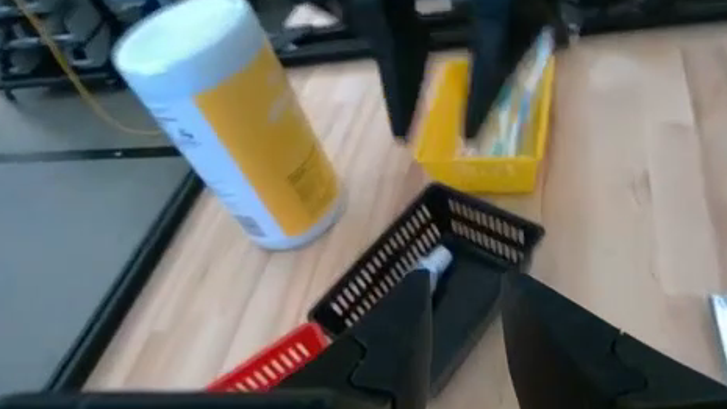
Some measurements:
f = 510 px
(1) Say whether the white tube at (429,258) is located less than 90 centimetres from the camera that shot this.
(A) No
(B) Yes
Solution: B
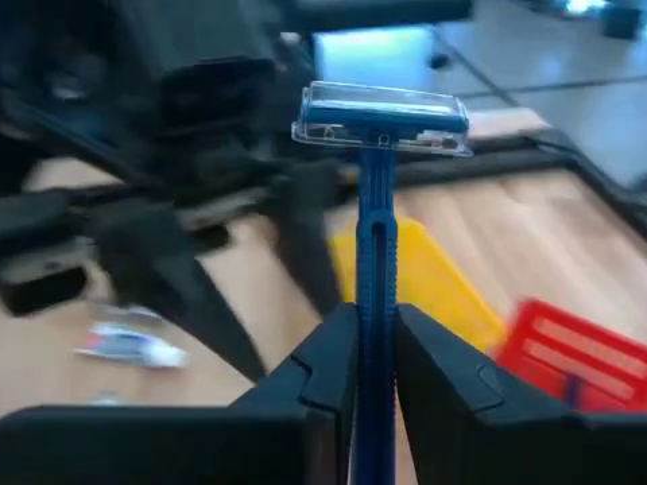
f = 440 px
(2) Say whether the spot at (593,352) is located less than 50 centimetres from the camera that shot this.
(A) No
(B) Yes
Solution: B
